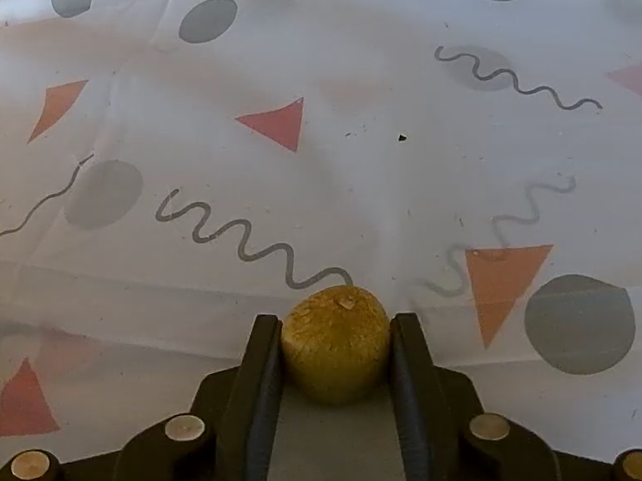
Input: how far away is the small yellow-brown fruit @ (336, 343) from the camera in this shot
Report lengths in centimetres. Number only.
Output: 10.5
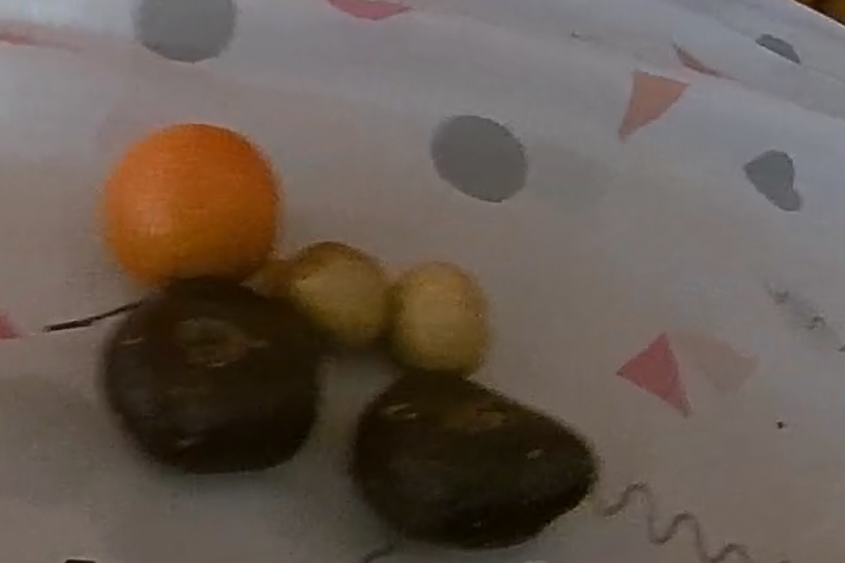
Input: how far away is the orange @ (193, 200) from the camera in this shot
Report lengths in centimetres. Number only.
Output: 16.3
